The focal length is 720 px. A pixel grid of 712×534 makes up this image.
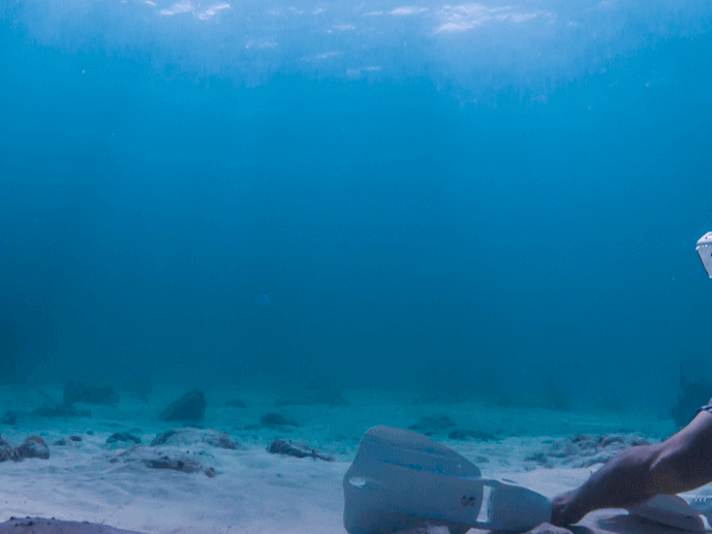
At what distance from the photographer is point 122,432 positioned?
462 inches

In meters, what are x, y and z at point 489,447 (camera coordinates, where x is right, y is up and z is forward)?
(2.15, -3.06, 11.85)

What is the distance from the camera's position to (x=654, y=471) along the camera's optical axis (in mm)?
4989

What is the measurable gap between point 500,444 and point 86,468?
306 inches

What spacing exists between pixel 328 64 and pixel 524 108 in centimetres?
2069

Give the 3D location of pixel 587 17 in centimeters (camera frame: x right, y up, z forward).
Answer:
(1127, 1203, 4080)

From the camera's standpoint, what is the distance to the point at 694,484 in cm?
490

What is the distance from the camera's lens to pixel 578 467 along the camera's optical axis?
29.5 feet

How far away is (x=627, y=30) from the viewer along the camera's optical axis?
42.2 m

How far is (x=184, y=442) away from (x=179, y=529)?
4834 millimetres

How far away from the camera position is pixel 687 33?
138 feet

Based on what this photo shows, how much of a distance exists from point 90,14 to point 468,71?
2464 centimetres

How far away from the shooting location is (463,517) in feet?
16.5

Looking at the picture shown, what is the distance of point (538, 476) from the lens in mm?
7845

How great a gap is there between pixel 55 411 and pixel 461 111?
173 feet

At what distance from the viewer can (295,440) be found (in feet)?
40.3

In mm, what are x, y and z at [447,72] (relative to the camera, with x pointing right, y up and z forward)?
(5723, 12445, 52582)
